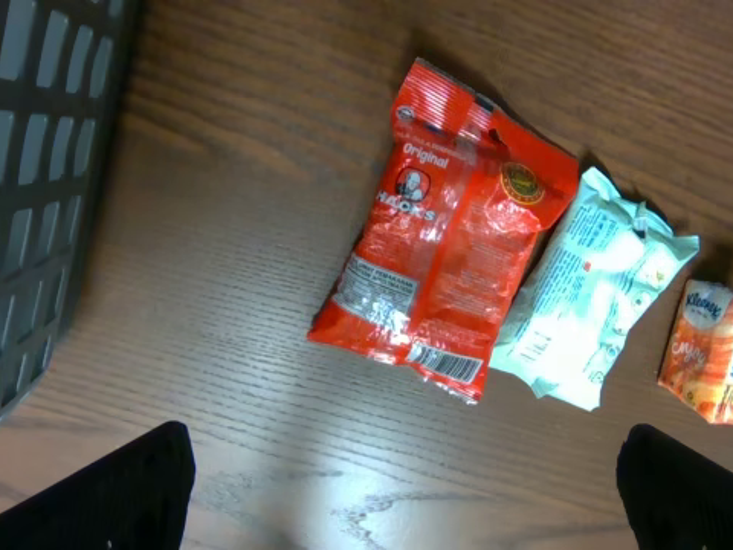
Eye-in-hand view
If the red packet at pixel (445, 229) tows the pale pouch behind it, which way is the pair heading in the image, left or right? Return JSON.

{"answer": "left"}

If the image were rotated 180 degrees, which side would the pale pouch be on, right or left? Return JSON.

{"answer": "left"}

